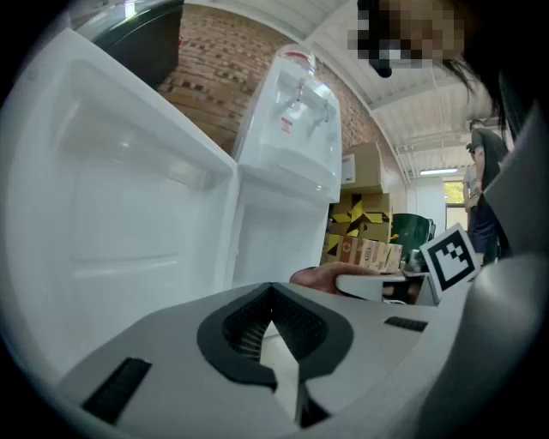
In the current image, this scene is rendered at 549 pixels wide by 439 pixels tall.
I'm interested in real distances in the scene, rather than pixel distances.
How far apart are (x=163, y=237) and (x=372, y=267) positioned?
0.667 m

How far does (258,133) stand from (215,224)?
0.196 m

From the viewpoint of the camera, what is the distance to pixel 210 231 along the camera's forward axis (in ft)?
0.658

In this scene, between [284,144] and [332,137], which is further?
[332,137]

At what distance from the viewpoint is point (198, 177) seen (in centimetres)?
17.4

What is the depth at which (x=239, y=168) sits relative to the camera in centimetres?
21.9

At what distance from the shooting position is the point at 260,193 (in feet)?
0.949

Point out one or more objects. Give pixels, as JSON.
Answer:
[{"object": "door", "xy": [112, 196]}]

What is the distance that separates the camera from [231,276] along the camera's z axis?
226 millimetres

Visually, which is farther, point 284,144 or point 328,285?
point 284,144

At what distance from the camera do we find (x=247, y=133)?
225mm

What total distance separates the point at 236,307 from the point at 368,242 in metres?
0.508

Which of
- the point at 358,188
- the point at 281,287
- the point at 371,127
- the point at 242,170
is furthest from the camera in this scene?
the point at 371,127

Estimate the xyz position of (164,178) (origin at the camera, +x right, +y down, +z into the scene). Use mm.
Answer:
(-138, -48, 128)

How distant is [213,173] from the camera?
0.189 metres

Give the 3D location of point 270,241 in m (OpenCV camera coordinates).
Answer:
(-0.018, 0.089, 0.479)

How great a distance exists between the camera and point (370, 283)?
0.427 feet

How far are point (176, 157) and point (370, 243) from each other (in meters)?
0.588
